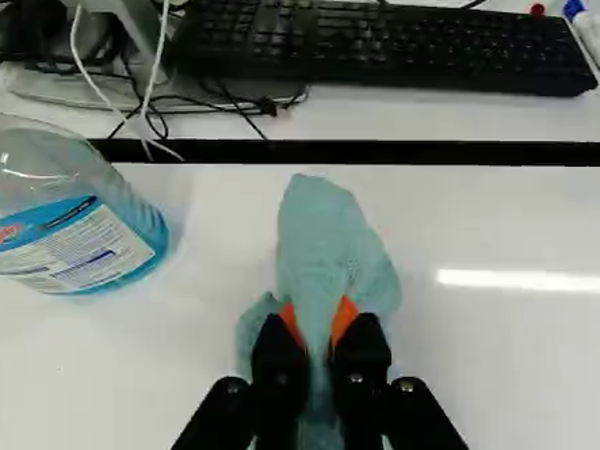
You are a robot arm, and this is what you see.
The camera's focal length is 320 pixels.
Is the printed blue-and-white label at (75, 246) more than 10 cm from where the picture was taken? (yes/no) yes
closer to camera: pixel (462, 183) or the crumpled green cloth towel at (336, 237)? the crumpled green cloth towel at (336, 237)
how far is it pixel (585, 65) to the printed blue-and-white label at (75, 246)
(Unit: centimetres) 48.8 cm
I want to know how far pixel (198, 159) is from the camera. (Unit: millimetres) 353 mm
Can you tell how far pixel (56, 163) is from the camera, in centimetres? 19.3 cm
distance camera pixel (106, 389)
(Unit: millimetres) 248 mm
